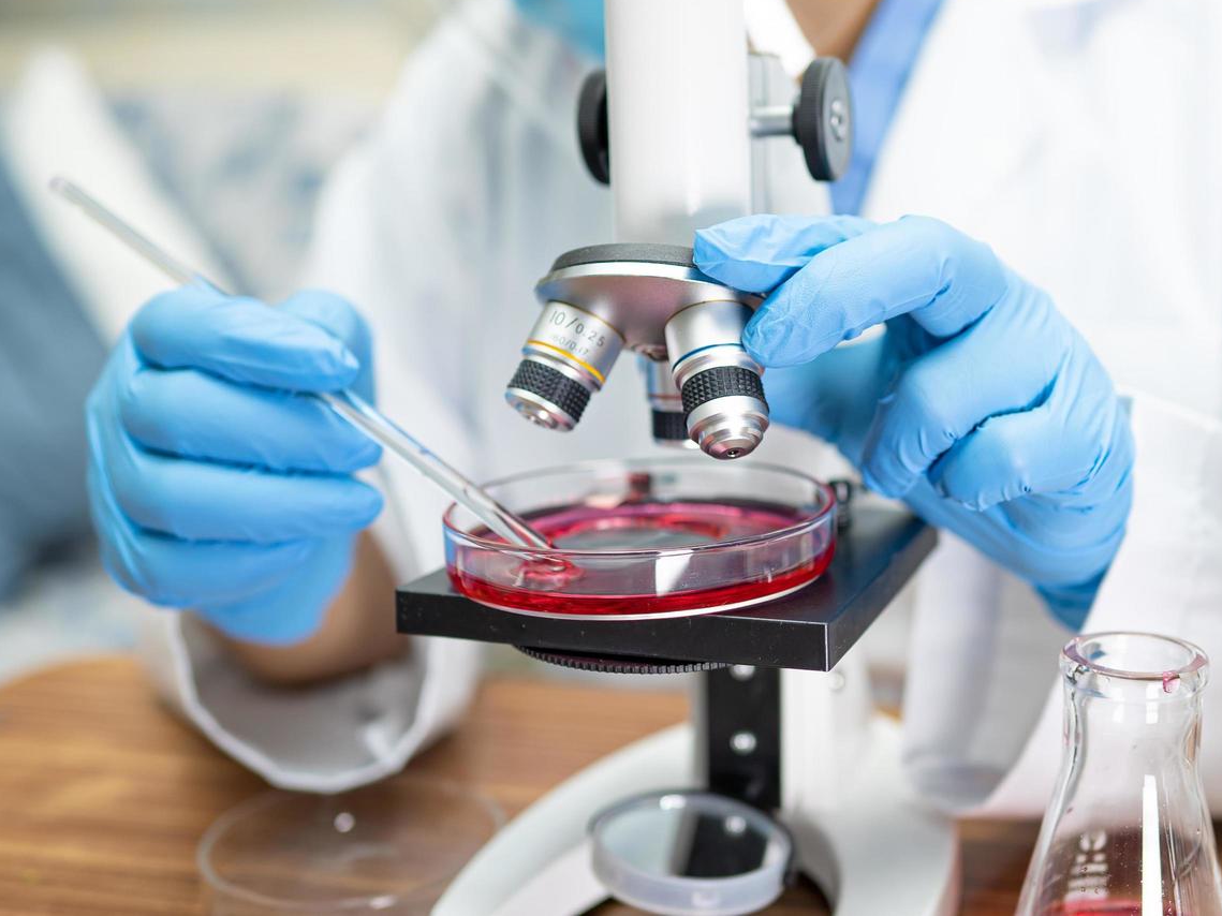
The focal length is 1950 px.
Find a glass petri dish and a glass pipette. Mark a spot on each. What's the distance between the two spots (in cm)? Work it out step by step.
Glass petri dish: pixel (646, 540), depth ≈ 47.5 cm
Glass pipette: pixel (334, 398), depth ≈ 50.5 cm
Gap in the image plane ≈ 8.9 cm
Depth gap = 50.5 - 47.5 = 3.0 cm
Distance = √(gap in the image plane² + depth gap²) = √(8.9² + 3.0²) = 9.4 cm
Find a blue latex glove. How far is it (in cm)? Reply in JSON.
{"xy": [941, 387], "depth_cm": 46.2}
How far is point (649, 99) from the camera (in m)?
0.430
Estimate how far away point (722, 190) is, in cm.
43.5
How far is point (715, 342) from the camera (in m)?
0.416
